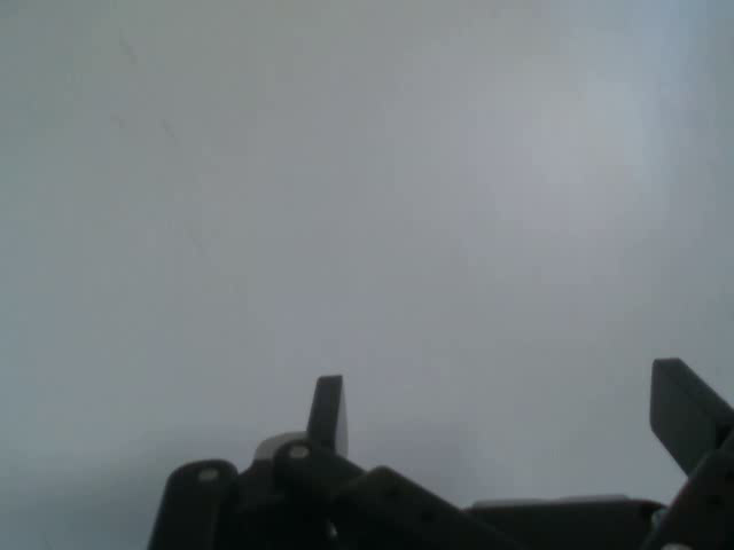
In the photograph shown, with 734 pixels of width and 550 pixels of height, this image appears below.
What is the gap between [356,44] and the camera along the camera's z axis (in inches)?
12.25

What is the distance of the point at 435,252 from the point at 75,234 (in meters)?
0.158

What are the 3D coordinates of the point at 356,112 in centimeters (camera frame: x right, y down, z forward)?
(-0.5, -7.2, 31.0)

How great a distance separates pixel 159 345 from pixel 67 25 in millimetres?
147

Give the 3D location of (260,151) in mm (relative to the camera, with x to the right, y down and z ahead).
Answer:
(-47, -54, 308)

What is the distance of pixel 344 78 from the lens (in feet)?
1.019

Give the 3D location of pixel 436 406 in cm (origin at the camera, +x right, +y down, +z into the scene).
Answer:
(3.0, 5.9, 30.7)

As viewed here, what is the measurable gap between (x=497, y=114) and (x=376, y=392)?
136mm

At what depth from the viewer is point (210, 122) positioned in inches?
12.13

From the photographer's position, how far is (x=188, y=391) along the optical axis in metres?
0.304

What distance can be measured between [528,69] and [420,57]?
0.049 m

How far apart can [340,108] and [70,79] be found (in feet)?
0.389

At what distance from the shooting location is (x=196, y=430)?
304 mm

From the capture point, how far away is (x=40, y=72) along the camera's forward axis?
30.7cm

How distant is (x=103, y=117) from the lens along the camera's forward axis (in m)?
0.307

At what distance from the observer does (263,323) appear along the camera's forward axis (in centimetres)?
30.6

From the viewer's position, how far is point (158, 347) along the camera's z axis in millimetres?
305

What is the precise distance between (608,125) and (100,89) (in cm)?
22.6
